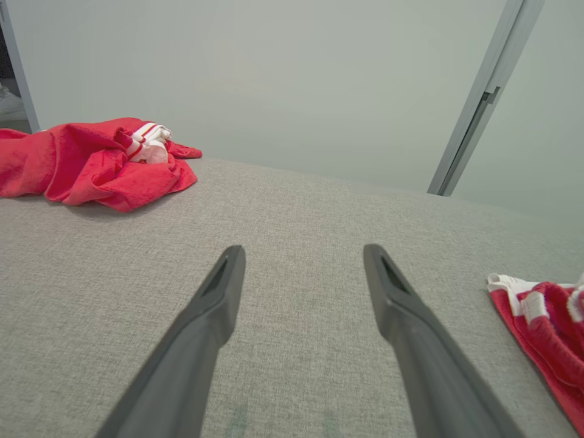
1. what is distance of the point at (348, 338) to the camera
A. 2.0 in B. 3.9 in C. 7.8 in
C
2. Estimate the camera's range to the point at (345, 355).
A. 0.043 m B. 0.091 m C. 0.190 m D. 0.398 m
C
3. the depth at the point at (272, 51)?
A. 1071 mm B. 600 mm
B
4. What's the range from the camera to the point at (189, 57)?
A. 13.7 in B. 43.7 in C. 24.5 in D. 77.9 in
C
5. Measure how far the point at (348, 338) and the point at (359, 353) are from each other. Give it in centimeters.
1.1 cm.
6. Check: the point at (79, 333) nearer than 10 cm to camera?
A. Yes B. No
B
